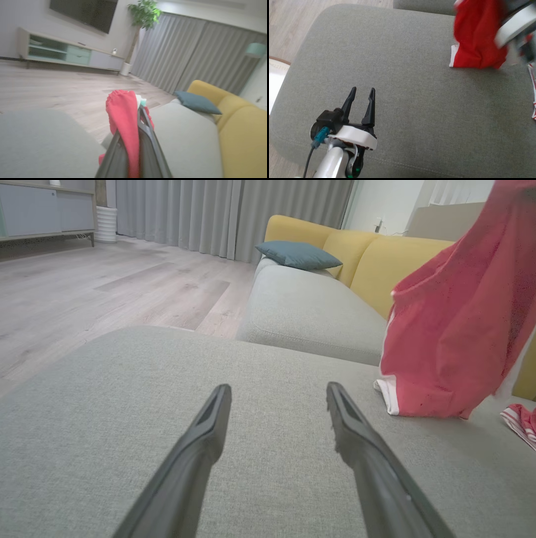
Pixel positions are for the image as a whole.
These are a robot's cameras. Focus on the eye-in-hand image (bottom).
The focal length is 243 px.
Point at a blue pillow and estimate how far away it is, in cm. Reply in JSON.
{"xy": [296, 254], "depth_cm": 161.3}
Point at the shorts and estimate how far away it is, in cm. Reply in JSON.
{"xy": [461, 328], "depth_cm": 29.0}
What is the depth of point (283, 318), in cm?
68.5
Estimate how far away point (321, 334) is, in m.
0.663
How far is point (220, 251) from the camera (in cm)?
346.3
